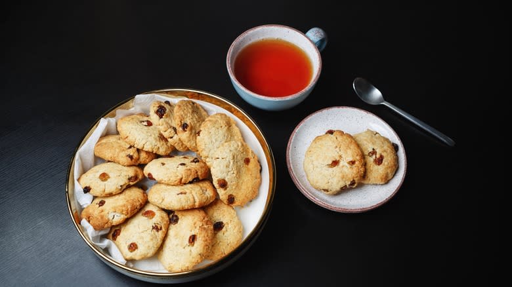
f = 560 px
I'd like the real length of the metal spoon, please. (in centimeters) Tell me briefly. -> Around 15.3 cm long.
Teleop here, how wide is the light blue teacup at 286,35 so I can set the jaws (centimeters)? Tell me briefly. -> Around 10.7 cm across.
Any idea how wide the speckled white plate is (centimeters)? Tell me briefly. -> My estimate is 14.0 cm.
